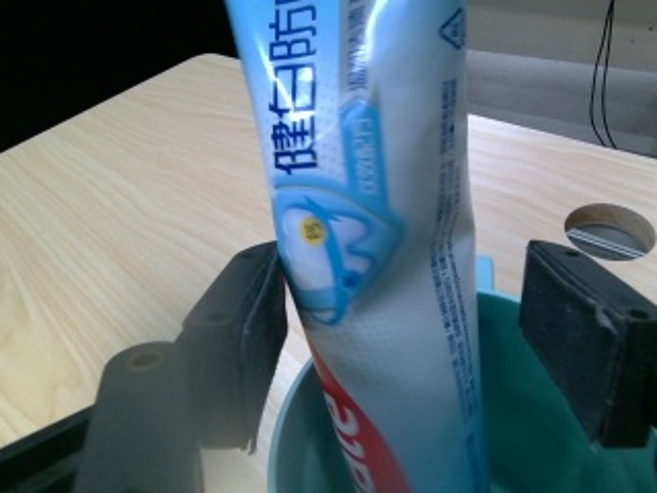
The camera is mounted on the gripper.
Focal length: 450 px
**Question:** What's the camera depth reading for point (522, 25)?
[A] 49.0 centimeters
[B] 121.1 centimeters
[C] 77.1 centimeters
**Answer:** [B]

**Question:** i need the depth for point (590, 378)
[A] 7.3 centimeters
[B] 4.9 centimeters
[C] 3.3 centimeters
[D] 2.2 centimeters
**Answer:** [A]

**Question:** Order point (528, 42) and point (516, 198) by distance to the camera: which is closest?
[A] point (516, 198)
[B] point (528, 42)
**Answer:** [A]

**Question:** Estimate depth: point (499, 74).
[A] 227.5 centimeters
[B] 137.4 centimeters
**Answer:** [B]

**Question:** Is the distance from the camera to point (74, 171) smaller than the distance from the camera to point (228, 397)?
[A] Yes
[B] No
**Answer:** [B]

